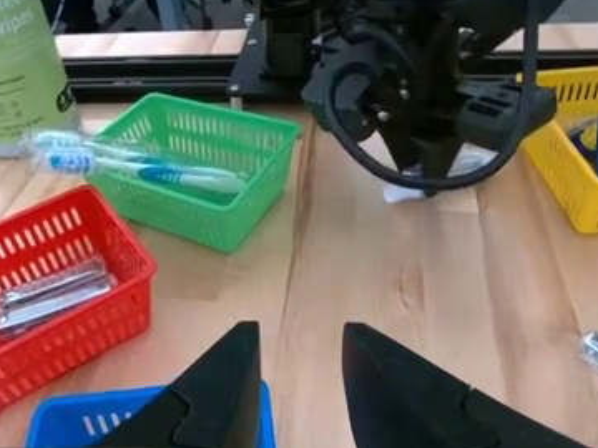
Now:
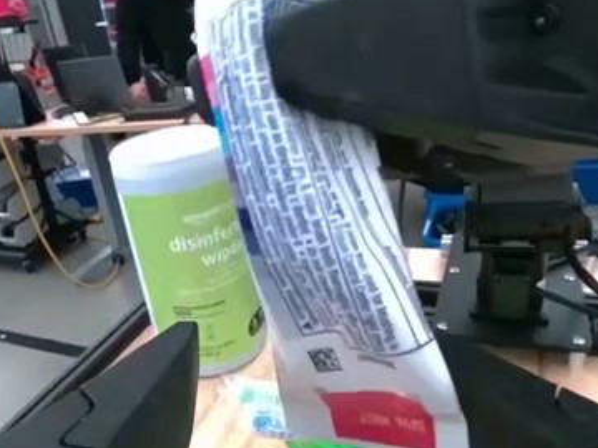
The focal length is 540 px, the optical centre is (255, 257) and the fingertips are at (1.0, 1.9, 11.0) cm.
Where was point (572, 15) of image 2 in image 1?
out of view
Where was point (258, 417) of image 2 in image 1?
[54, 155]
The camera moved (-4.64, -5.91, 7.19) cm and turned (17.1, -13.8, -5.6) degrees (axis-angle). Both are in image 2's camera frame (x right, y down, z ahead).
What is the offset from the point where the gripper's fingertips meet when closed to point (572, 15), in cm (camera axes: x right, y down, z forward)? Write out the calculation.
Match in image 1: out of view, so can't triangulate
Estimated depth ≈ 10.1 cm
Right of the camera = (x − centre x) × depth ÷ focal length = (572 − 255) × 10.1 ÷ 540 = 5.9 cm
Down from the camera = (y − centre y) × depth ÷ focal length = (15 − 257) × 10.1 ÷ 540 = -4.5 cm
From the fingertips = (right, down, depth) − fingertips = (5.9, -4.5, 10.1) − (1.0, 1.9, 11.0) = (4.9, -6.4, -0.9) cm
Would closing now pinch that exact spot? no
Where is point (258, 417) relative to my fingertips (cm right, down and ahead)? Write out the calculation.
Match in image 1: (54, 155)
Lens distortion: small
Corrected for the turn = (54, 155) rotated by (-17.1, 13.8, 5.6) degrees = (197, 308)
Parallax in y = 308 − 417 = -109 px
Pixels from centre = 308 − 257 = 51 px
Depth = (focal length × move down − pixels from centre × move ahead) ÷ parallax = (540 × (-5.91) − 51 × 7.19) ÷ (-109) = (-3191.4 − 366.69) ÷ (-109) = -3558.09 ÷ (-109) = 32.6 cm
Right of the camera = (x − centre x) × depth ÷ focal length = (258 − 255) × 32.6 ÷ 540 = 0.2 cm
Down from the camera = (y − centre y) × depth ÷ focal length = (417 − 257) × 32.6 ÷ 540 = 9.7 cm
From the fingertips = (right, down, depth) − fingertips = (0.2, 9.7, 32.6) − (1.0, 1.9, 11.0) = (-0.8, 7.8, 21.6) cm
Would closing now pinch that exact spot? no
